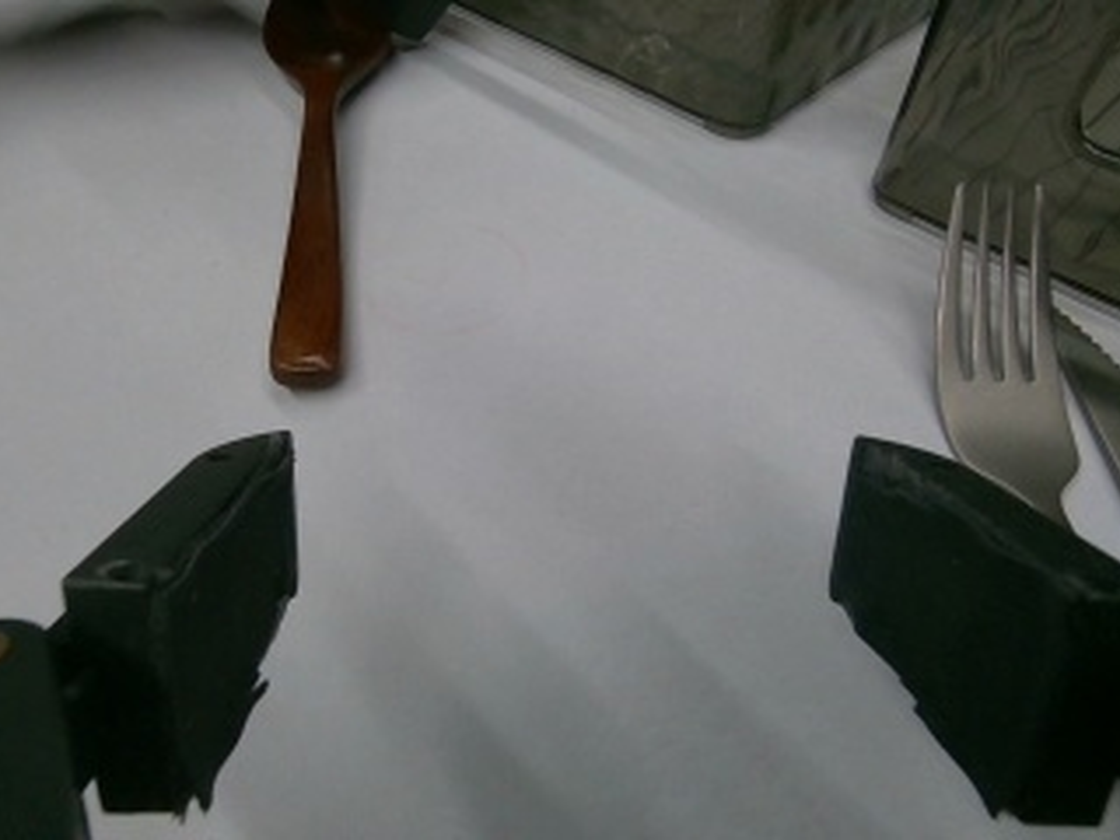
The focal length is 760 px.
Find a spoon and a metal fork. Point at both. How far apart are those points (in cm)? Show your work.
Spoon: pixel (327, 43), depth ≈ 23.5 cm
Metal fork: pixel (1002, 404), depth ≈ 15.0 cm
Offset in the image plane ≈ 19.0 cm
Depth offset = 23.5 - 15.0 = 8.5 cm
Distance = √(offset in the image plane² + depth offset²) = √(19.0² + 8.5²) = 20.8 cm
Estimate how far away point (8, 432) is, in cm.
16.5
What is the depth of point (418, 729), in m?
0.121
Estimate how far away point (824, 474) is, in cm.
14.4
